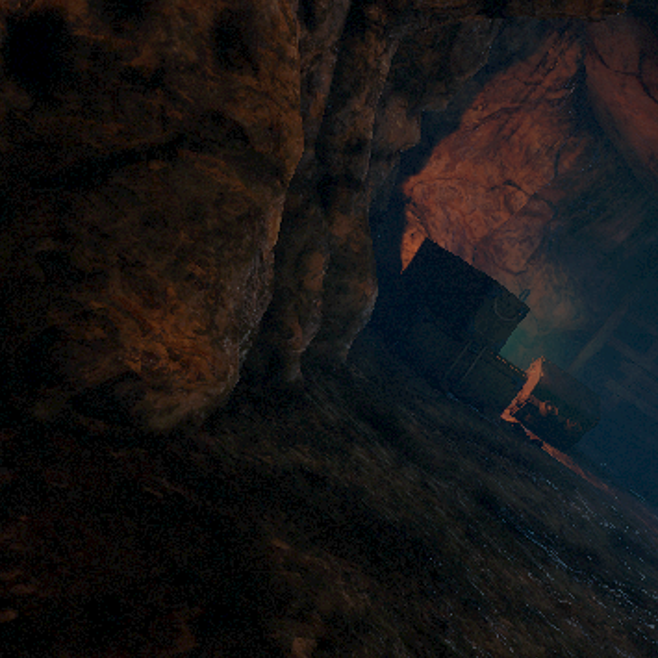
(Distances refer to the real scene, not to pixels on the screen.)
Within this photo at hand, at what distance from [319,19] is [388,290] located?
20.4 feet

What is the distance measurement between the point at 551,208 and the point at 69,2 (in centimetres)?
1213

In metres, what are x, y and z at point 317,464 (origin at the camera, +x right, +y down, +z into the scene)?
(-0.06, 0.75, 3.20)

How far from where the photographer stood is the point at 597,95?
33.2 feet

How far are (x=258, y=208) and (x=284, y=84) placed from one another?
694 mm

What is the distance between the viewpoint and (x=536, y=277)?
13.6 m

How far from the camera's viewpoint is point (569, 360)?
1444 cm

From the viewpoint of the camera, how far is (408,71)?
6.34 meters

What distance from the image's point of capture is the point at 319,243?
179 inches

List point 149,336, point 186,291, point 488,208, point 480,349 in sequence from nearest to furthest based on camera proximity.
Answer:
point 149,336
point 186,291
point 480,349
point 488,208

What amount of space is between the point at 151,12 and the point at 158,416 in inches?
69.0

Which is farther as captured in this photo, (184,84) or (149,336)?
(184,84)

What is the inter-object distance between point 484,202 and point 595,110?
9.04 ft

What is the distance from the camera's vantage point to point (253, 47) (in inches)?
122

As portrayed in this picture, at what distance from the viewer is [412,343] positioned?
920 cm

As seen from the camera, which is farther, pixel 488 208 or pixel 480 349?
pixel 488 208

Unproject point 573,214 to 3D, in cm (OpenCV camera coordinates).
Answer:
(550, -252, 1325)

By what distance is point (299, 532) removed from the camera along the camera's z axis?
7.80 ft

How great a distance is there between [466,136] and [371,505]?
9717mm

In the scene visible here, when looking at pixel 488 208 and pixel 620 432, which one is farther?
pixel 620 432

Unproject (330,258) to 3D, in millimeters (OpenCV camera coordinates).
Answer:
(34, -551, 5042)

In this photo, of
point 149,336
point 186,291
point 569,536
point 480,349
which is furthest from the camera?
point 480,349

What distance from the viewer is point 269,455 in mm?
2941
